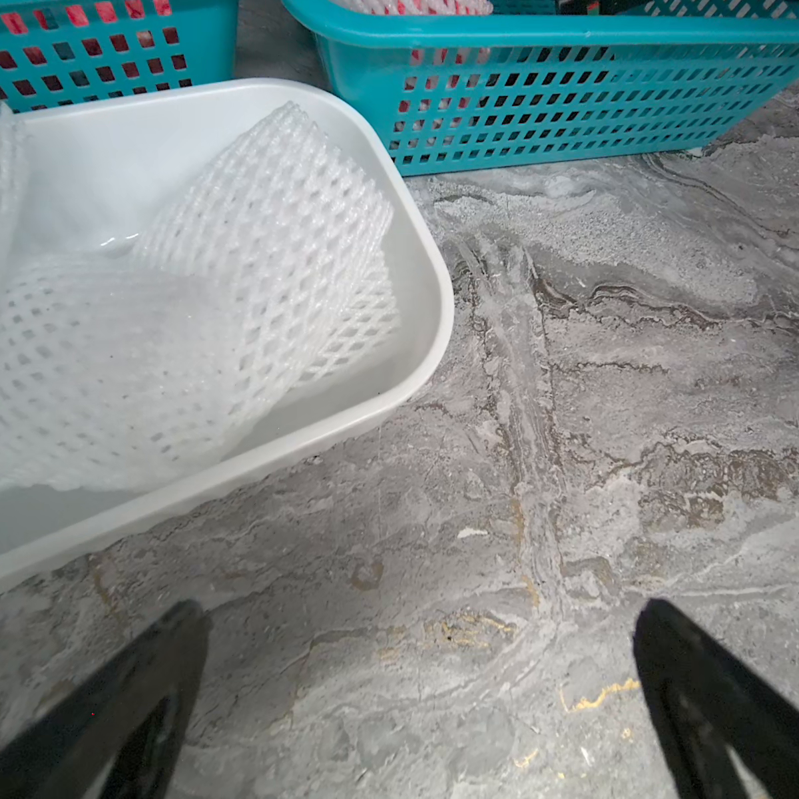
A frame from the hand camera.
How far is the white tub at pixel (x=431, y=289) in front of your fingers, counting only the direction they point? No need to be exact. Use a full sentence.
The axial distance from the jaws to the white tub at pixel (x=431, y=289) is 5in.

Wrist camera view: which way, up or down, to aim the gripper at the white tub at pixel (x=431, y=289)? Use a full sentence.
In the camera picture, the jaws need to travel toward the white tub at pixel (x=431, y=289) by going up.

